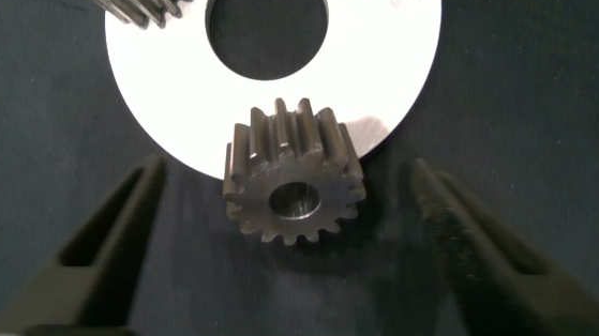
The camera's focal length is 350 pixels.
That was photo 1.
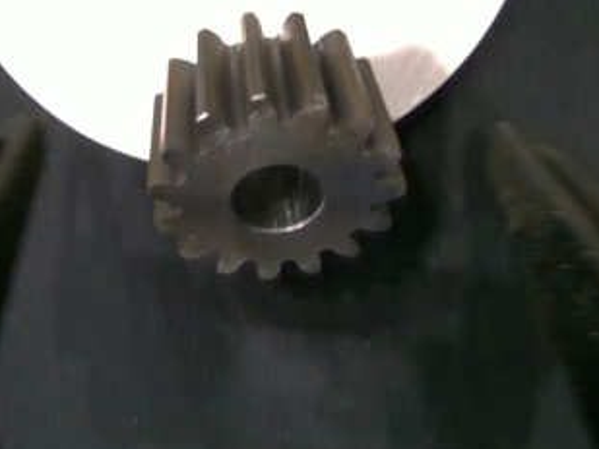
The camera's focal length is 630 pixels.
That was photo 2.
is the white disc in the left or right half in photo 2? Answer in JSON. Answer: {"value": "left"}
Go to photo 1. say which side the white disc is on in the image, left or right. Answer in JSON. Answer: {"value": "left"}
